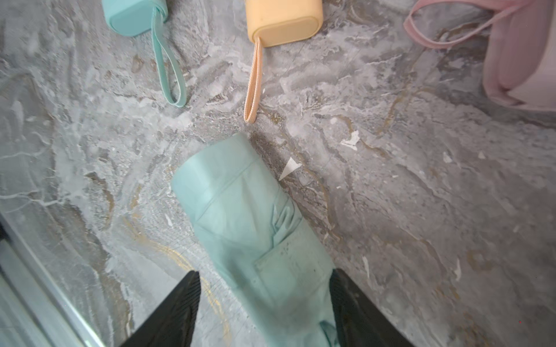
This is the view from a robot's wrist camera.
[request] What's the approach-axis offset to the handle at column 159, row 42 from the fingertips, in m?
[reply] 0.126 m
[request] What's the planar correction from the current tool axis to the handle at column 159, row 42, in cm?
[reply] 9.2 cm to the left; 10.5 cm up
